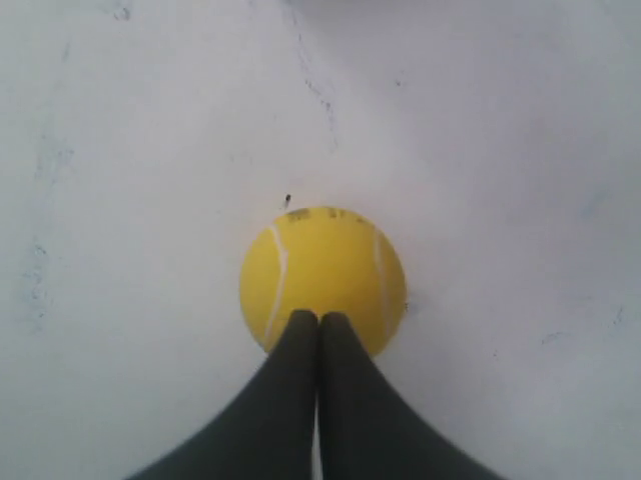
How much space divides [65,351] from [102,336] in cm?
1.5

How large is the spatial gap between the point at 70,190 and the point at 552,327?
0.705 ft

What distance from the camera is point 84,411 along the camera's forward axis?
201 millimetres

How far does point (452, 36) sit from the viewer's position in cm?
20.4

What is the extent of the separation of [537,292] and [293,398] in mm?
179

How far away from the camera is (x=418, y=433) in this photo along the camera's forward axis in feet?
0.231

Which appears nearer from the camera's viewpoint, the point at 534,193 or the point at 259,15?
the point at 259,15

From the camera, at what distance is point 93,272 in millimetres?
195

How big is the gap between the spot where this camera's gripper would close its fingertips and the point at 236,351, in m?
0.098

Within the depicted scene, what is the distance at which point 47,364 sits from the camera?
0.645 ft

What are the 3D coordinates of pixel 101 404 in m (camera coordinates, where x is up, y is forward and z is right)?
(-0.076, 0.202, -0.088)

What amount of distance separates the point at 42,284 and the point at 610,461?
273 mm

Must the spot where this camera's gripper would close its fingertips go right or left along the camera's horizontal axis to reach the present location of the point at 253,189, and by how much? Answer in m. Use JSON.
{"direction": "left", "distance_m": 0.026}

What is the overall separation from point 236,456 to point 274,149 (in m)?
0.149

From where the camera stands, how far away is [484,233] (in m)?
0.218

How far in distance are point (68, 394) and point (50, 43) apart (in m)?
0.136

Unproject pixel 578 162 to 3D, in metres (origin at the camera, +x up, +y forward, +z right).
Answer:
(0.025, 0.220, 0.114)

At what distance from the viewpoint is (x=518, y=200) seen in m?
0.218

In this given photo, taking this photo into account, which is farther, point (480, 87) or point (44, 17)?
point (480, 87)

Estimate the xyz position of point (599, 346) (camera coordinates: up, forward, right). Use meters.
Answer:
(-0.060, 0.235, 0.132)

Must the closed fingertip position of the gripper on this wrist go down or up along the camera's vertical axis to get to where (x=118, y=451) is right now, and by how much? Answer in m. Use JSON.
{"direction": "down", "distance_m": 0.065}

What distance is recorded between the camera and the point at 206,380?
0.208 meters

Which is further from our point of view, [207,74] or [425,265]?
[425,265]

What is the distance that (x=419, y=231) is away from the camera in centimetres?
21.3

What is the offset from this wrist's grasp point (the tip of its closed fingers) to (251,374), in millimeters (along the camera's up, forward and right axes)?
(-34, 90, -28)
